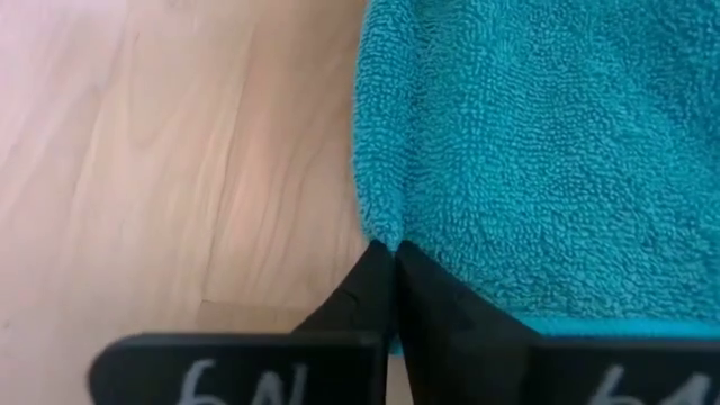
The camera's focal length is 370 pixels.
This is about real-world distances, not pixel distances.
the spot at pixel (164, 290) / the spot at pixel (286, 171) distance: 5 cm
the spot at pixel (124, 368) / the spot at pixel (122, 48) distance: 11 cm
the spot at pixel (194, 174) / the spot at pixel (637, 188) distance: 13 cm
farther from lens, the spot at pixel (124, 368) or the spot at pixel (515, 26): the spot at pixel (515, 26)
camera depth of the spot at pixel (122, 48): 11 cm
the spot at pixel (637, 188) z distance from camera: 11 cm
